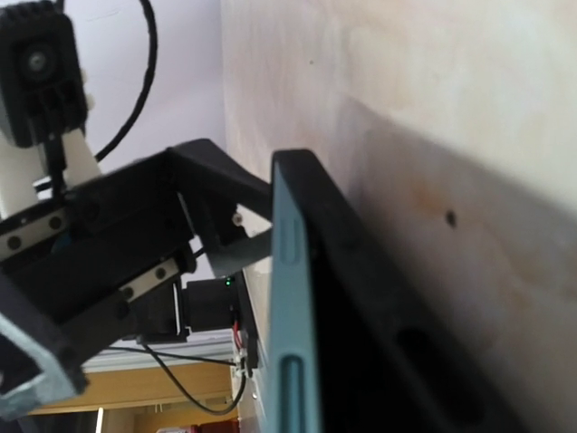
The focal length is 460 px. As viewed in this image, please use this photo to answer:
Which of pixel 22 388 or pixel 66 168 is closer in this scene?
pixel 22 388

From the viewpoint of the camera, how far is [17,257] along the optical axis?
0.575 feet

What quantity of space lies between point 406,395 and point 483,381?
0.012 meters

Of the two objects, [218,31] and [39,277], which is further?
[218,31]

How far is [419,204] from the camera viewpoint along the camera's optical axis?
9.9 centimetres

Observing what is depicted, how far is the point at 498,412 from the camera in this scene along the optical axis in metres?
0.058

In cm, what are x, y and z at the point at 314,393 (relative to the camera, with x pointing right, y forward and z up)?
(0.4, 6.0, -2.4)

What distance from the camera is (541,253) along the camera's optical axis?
62mm

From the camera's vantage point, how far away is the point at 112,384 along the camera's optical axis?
1.609m

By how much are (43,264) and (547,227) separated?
0.183 meters

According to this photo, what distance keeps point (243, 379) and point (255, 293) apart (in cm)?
17.4

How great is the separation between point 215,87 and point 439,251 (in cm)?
61.6

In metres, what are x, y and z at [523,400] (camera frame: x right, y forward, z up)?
(0.038, 0.067, -0.030)

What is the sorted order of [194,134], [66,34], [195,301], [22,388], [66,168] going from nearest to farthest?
[22,388]
[66,34]
[66,168]
[195,301]
[194,134]

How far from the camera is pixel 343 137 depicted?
0.145 meters

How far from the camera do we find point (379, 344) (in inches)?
2.71

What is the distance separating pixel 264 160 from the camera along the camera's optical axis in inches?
12.15

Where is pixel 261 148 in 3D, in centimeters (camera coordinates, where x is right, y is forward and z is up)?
(-1.9, 32.4, 4.8)

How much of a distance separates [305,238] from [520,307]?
0.145ft

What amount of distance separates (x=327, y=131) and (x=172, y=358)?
2.403 ft

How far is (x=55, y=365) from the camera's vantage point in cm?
10.7

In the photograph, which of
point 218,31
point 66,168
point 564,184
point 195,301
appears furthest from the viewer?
point 218,31

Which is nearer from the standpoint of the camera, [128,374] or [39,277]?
[39,277]
